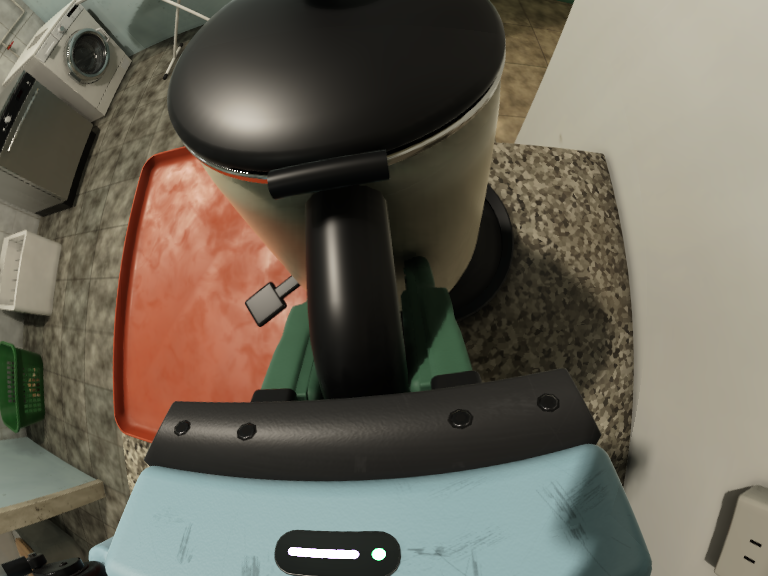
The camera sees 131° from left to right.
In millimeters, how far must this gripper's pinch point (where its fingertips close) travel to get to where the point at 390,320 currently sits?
75

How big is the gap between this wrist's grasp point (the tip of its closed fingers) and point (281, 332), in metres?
0.223

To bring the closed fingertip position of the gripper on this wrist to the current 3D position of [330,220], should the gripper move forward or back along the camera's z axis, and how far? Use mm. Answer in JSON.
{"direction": "back", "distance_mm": 71}

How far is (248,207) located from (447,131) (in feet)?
0.222

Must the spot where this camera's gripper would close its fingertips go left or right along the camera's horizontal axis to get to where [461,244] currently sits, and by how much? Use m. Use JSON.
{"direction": "right", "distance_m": 0.044}

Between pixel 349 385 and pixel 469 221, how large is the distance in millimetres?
106

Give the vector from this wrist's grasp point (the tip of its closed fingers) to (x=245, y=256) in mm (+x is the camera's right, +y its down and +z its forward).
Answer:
(-156, -37, 210)

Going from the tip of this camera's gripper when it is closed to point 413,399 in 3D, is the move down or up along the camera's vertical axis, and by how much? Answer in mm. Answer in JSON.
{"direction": "down", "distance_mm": 22}

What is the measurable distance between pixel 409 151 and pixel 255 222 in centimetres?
6.8

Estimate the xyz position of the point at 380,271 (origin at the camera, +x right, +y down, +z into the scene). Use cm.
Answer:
(-0.1, -0.4, 8.1)

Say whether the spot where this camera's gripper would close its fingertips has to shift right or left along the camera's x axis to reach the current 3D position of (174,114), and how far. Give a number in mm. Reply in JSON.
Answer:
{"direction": "left", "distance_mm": 62}

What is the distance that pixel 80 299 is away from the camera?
4.606 feet

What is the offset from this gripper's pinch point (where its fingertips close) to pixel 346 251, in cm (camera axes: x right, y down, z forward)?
(-0.5, -0.9, -7.4)

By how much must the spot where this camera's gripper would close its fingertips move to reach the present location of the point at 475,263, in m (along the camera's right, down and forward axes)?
(0.096, -0.025, 0.174)

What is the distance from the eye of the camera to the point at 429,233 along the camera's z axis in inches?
5.04

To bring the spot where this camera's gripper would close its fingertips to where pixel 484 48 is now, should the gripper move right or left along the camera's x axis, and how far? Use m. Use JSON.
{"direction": "right", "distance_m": 0.032}

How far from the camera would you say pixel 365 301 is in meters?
0.076

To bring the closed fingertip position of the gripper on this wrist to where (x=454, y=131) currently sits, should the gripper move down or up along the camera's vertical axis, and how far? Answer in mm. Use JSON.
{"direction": "up", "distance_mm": 41}

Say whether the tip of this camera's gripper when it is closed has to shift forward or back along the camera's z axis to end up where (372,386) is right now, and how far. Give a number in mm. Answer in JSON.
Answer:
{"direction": "back", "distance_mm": 78}

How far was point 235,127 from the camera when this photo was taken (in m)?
0.074
